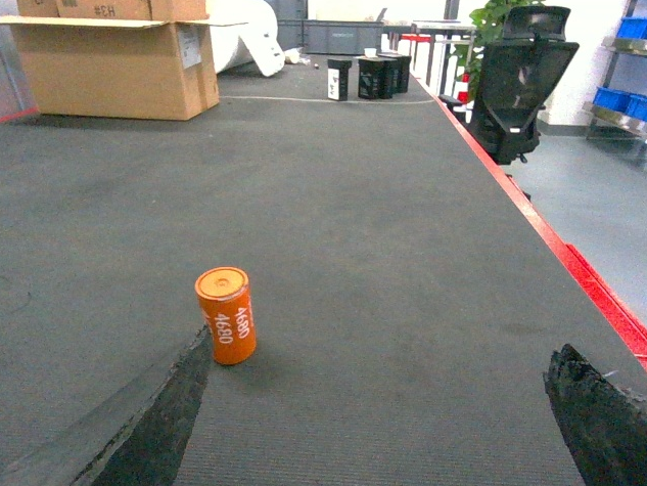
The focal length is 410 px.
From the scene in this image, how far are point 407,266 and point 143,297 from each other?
0.32m

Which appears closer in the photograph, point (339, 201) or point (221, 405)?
point (221, 405)

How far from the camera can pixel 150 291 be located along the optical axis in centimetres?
48.1

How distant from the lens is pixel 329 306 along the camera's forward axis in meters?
0.46

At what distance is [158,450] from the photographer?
0.08m

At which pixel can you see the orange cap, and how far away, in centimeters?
(225, 316), 35.0 centimeters

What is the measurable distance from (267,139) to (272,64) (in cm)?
104.1

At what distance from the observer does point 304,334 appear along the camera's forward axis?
417 millimetres

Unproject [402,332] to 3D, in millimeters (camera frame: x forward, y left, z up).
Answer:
(422, -82, -92)

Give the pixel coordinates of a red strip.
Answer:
(539, 221)

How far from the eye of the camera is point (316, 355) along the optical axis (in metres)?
0.39

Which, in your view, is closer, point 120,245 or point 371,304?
point 371,304

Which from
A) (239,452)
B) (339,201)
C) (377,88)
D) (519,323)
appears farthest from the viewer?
(377,88)

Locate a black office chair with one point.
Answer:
(520,80)

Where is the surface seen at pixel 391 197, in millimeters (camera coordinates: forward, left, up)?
(733, -122, 80)

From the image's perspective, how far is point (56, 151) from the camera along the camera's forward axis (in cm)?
93.0

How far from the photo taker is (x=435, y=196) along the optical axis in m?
0.74

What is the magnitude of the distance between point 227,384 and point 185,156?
671 mm

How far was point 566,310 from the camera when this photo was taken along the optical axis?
0.46 m

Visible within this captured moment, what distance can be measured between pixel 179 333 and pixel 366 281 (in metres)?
0.22
